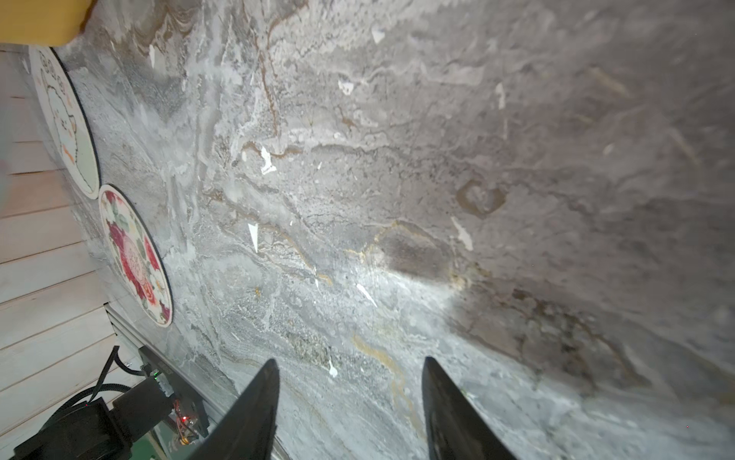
The coaster at column 139, row 264, relative to the gripper: left side or right side?
=> left
Distance from the jaw tips to the coaster at column 139, row 264 along the approach axis? Report lengths in mm.
=> 203 millimetres
